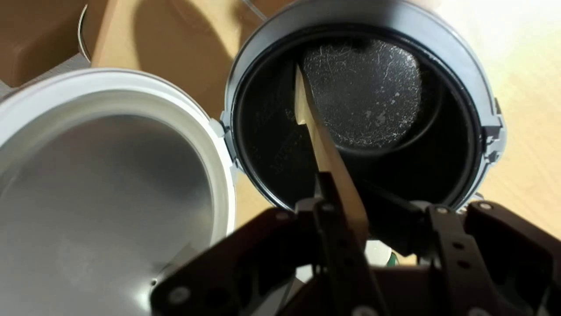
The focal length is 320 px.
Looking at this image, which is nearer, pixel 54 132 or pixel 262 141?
pixel 54 132

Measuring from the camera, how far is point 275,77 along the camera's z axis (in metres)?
0.383

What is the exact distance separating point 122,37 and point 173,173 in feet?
1.396

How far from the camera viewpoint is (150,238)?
293 mm

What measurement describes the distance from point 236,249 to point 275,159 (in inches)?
12.30

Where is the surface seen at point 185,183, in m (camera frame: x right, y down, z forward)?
(-0.100, 0.025, 0.330)

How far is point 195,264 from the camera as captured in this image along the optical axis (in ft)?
0.309

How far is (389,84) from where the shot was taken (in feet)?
1.348

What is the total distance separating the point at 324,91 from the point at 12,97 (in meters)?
0.343

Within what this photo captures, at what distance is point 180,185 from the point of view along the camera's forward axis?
0.324 meters

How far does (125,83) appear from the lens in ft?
0.806

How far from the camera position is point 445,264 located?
87 millimetres

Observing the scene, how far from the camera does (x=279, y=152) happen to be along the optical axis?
0.424 meters

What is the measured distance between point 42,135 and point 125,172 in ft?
0.227

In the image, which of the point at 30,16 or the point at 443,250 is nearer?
the point at 443,250

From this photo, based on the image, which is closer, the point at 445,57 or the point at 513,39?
the point at 445,57

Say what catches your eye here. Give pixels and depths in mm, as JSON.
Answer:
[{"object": "lid", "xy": [105, 210], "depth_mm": 253}, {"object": "spoon", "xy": [326, 149], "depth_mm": 182}]

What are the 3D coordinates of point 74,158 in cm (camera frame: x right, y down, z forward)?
(-14.8, 0.0, 23.0)
